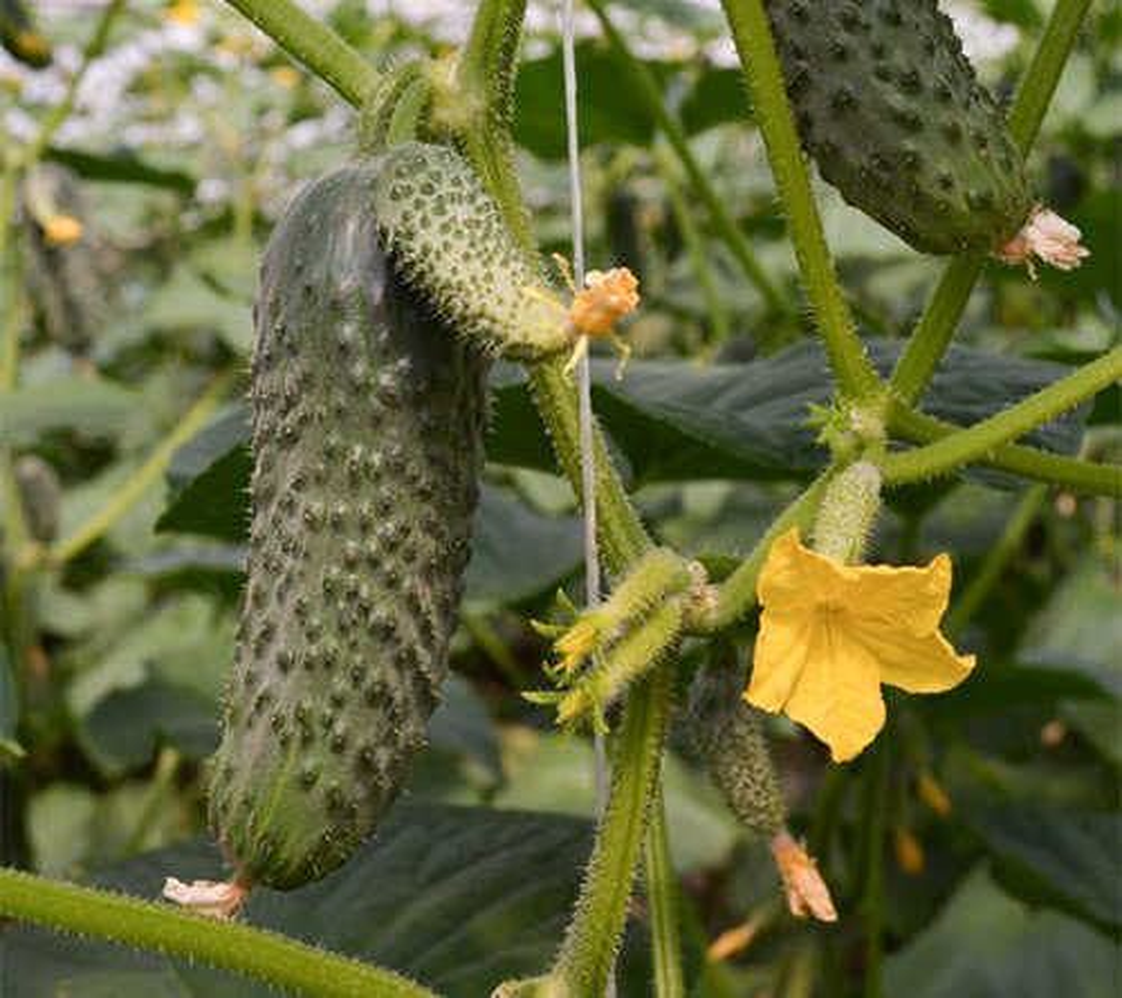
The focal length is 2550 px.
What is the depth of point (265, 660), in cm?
40.9
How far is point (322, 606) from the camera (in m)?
0.405
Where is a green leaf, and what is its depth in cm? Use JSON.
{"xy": [761, 411], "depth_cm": 55.2}
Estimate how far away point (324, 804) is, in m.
0.401
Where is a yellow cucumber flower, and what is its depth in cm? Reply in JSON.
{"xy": [849, 642], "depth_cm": 39.6}
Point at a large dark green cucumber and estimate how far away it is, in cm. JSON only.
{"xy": [339, 539], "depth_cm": 40.8}
